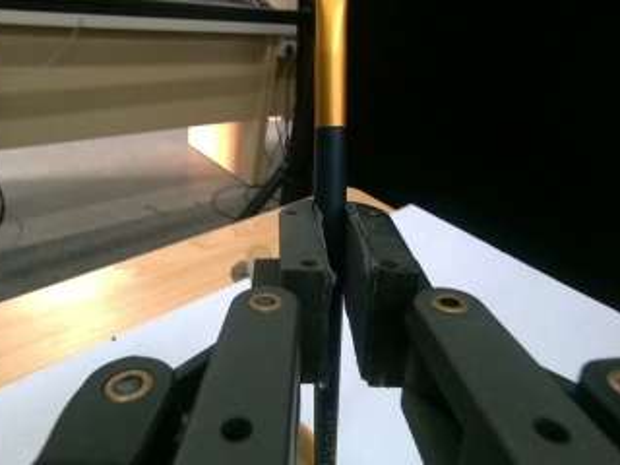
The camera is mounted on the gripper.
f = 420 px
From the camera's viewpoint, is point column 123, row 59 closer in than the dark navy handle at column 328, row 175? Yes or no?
no
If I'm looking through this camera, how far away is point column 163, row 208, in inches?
67.6 inches
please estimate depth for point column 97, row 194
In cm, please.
171.0 centimetres
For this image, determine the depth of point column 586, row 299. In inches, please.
17.5 inches
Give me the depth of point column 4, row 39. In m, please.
1.069 metres
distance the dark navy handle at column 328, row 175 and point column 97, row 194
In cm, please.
185.6 centimetres
